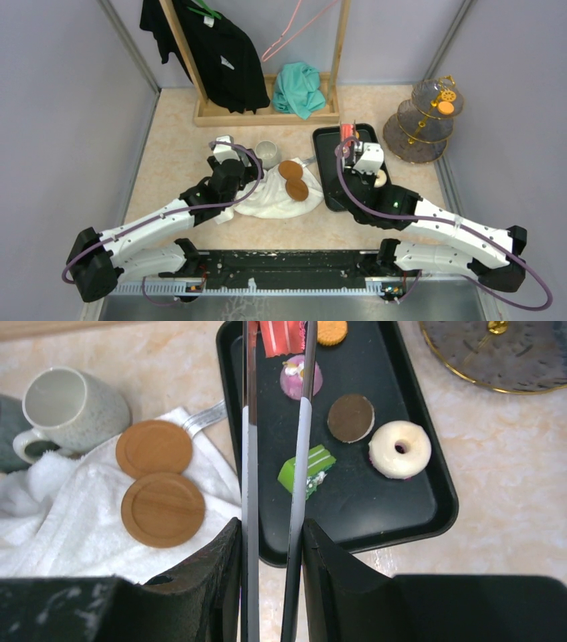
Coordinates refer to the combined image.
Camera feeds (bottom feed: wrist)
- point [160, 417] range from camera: 389mm
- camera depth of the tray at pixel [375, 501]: 352mm
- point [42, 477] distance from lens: 326mm
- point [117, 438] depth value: 362mm
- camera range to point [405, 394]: 373mm
